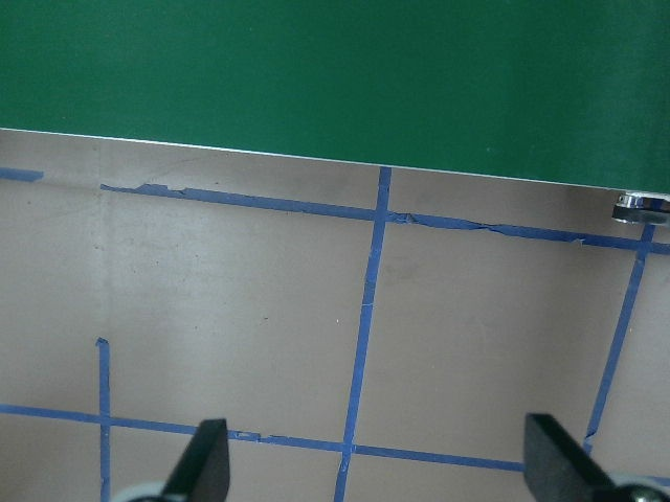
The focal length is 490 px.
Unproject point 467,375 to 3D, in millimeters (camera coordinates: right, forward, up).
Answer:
(125, 468, -120)

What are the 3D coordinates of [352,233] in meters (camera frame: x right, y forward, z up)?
(0.014, 0.438, 0.016)

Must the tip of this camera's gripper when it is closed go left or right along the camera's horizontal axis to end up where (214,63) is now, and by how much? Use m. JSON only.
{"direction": "left", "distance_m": 0.096}

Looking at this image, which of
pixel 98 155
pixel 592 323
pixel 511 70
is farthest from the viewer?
pixel 592 323

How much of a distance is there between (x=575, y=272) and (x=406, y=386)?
189 millimetres

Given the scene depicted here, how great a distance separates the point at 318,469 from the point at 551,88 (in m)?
0.408

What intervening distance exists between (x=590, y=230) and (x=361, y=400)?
26.4 centimetres

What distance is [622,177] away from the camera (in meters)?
0.346

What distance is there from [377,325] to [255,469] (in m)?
0.200

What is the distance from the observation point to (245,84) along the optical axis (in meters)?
0.338

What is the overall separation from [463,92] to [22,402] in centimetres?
50.3

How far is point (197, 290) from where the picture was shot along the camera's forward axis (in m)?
0.454

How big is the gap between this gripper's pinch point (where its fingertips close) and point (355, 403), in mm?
331

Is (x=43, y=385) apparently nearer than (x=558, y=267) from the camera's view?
No

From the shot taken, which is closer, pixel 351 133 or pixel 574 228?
pixel 351 133

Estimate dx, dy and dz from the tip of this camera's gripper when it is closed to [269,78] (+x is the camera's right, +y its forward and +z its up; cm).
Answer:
(-5.8, 17.7, 17.7)

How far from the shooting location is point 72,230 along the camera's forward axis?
17.40 inches

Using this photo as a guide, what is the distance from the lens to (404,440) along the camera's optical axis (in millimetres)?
487

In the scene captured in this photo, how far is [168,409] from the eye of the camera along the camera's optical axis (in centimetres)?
48.5

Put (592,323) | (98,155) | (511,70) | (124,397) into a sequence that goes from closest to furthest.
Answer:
1. (511,70)
2. (98,155)
3. (592,323)
4. (124,397)

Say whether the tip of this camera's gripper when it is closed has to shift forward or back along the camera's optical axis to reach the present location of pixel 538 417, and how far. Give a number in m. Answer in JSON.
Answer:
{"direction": "back", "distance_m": 0.021}

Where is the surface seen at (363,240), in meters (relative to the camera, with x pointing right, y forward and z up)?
(0.024, 0.439, 0.010)

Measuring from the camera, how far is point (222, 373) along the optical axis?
474 mm

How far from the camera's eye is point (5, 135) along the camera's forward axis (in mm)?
422

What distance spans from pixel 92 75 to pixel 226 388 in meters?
0.299

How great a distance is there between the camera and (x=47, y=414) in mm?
490
